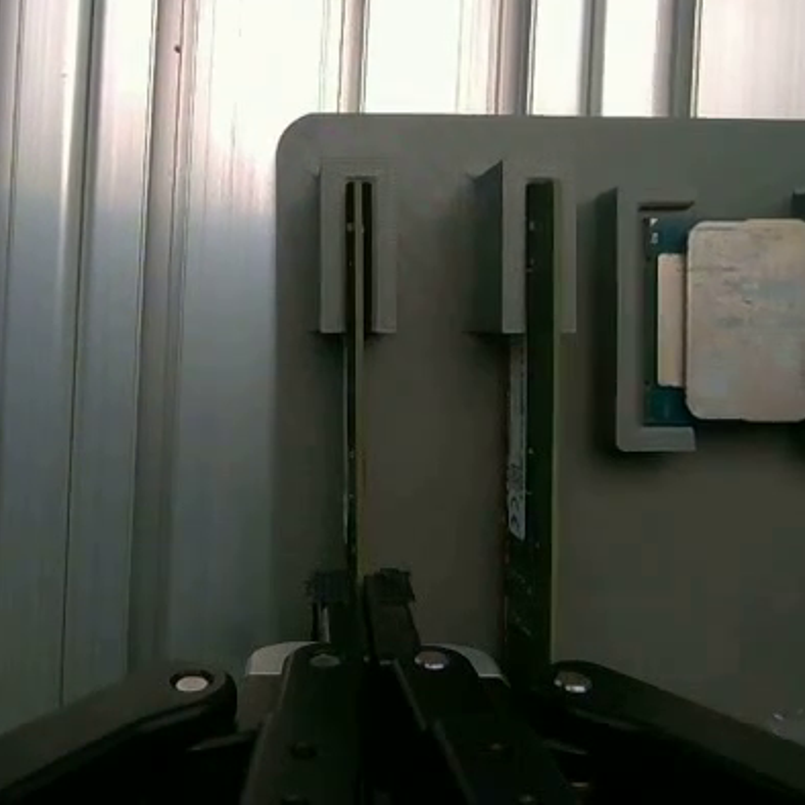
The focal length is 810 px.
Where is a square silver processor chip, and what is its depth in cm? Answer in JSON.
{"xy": [775, 285], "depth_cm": 17.1}
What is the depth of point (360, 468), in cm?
17.3
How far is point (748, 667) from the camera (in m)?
0.18
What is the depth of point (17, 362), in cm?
18.6
